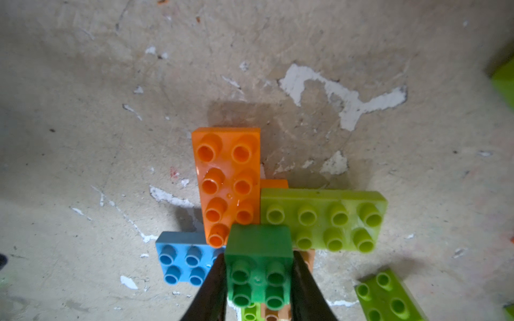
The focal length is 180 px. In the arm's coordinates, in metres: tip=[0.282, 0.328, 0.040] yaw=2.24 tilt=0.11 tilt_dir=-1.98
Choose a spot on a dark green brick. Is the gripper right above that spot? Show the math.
Dark green brick: at (259, 242)
Spot straight below the gripper: (257, 262)
Error right in the image ≈ 0.001 m
Error up in the image ≈ 0.018 m
Image right, in the arm's axes = (cos(yaw), sin(yaw)) = (cos(2.24), sin(2.24)) = (-0.620, 0.784)
Image up, in the arm's axes = (-sin(yaw), cos(yaw)) = (-0.784, -0.620)
Move = error right × image right + error up × image up = 0.001 × (-0.620, 0.784) + 0.018 × (-0.784, -0.620) = (-0.015, -0.010) m
Target = tip + move = (0.282, 0.328) + (-0.015, -0.010) = (0.267, 0.318) m
Distance to move = √((-0.015)² + (-0.010)²) = 0.018 m
Lined up (within 0.02 m)? 0.018 < 0.02, so yes
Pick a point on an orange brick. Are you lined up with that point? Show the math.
Orange brick: at (227, 177)
Spot straight below the gripper: (257, 262)
Error right in the image ≈ -0.014 m
Error up in the image ≈ 0.043 m
Image right, in the arm's axes = (cos(yaw), sin(yaw)) = (cos(2.24), sin(2.24)) = (-0.620, 0.784)
Image up, in the arm's axes = (-sin(yaw), cos(yaw)) = (-0.784, -0.620)
Move = error right × image right + error up × image up = -0.014 × (-0.620, 0.784) + 0.043 × (-0.784, -0.620) = (-0.025, -0.038) m
Target = tip + move = (0.282, 0.328) + (-0.025, -0.038) = (0.257, 0.290) m
Distance to move = √((-0.025)² + (-0.038)²) = 0.045 m
Lined up (within 0.02 m)? 0.045 ≥ 0.02, so no
